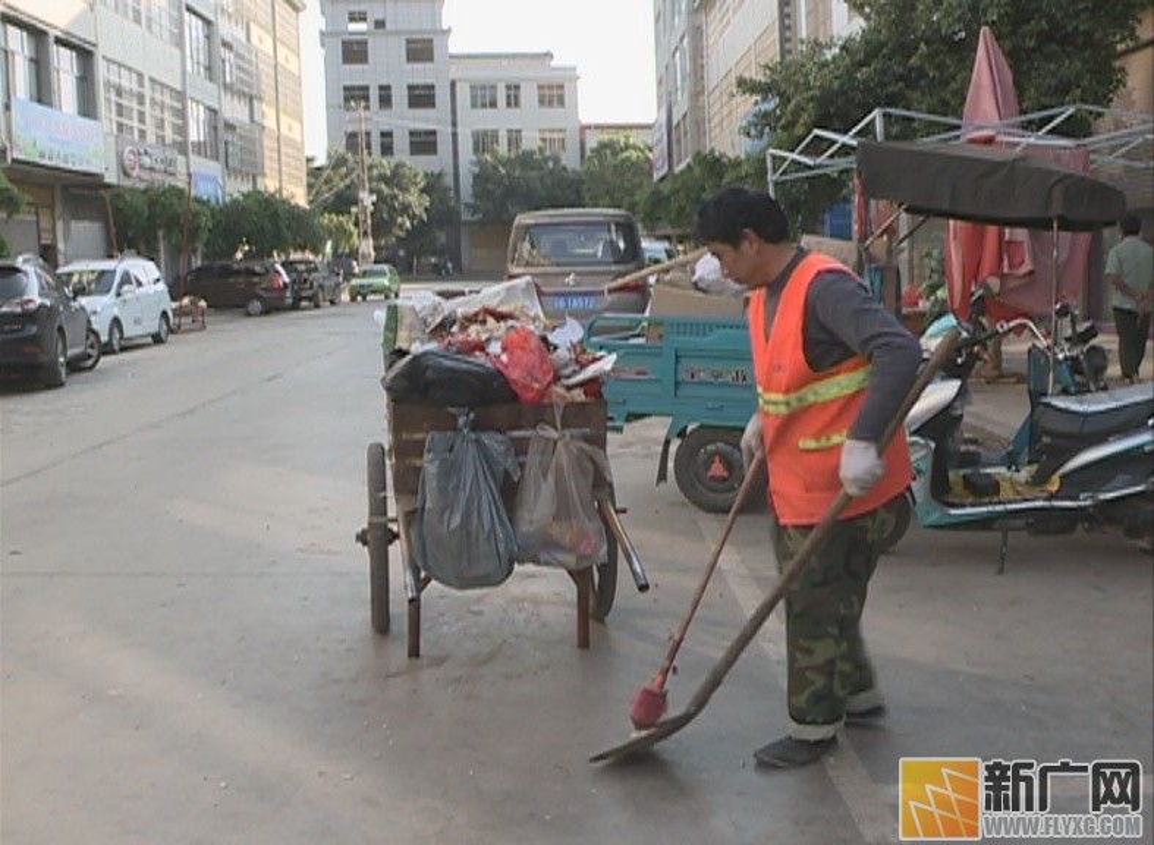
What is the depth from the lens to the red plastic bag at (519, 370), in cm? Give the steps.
Opposite edges: (504, 334), (548, 397)
Real span across the line of sight ≈ 31.4 cm
Span in pixels = √((548 − 504)² + (397 − 334)²) = 77 px
Focal length ≈ 1320 px
Depth = focal length × real span / span in pixels = 1320 × 31.4 / 77 = 538.3 cm
